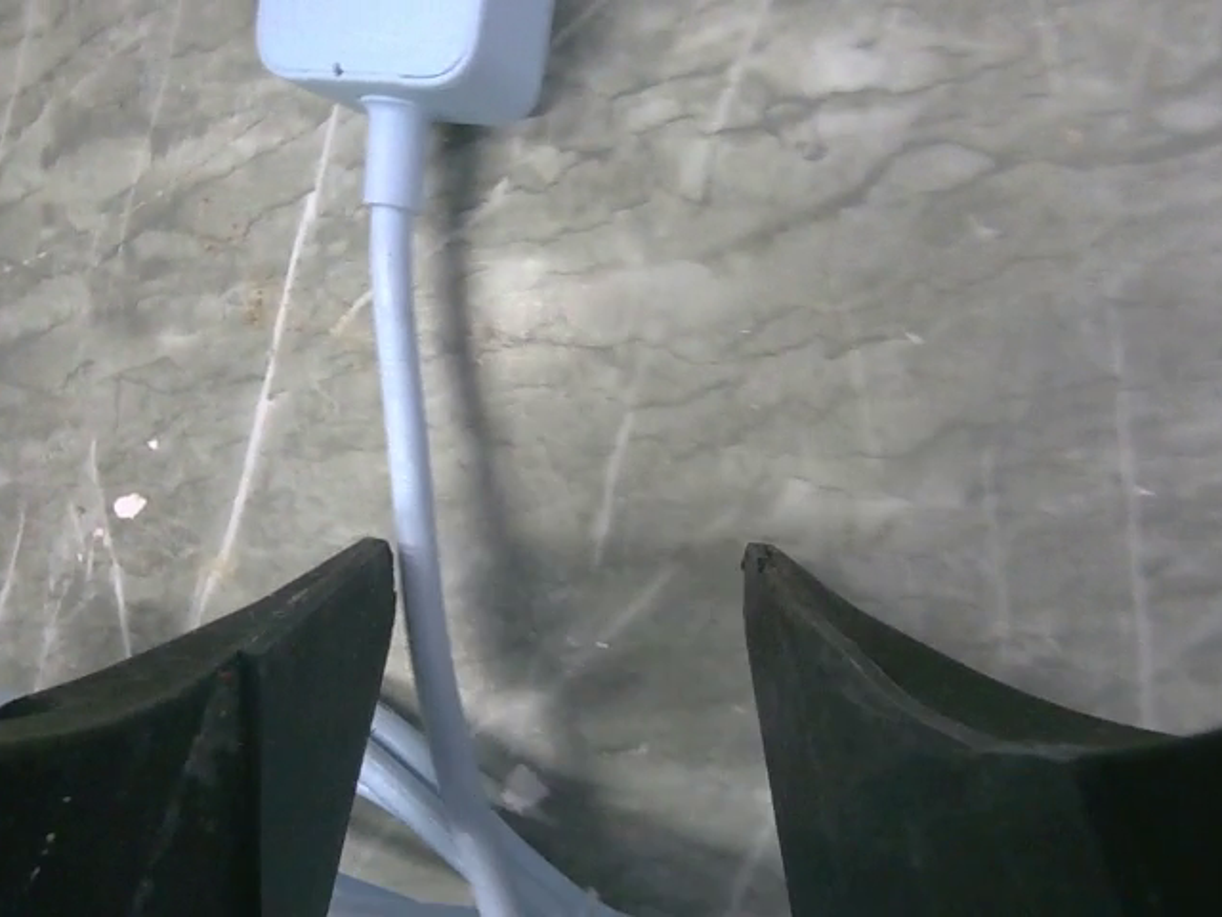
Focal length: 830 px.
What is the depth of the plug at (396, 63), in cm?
13.9
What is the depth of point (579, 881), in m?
0.17
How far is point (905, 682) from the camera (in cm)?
8.3
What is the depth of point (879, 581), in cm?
15.2
